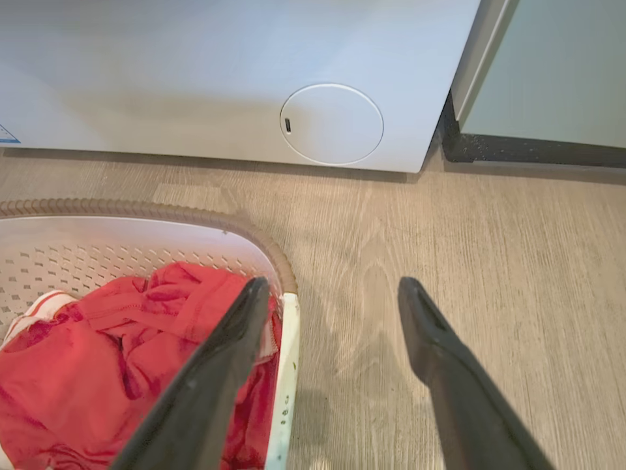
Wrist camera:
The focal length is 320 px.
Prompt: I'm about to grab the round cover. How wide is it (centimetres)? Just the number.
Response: 10.8

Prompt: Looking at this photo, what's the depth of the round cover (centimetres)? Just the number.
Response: 33.9

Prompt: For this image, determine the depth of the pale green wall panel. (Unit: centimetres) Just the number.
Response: 27.3

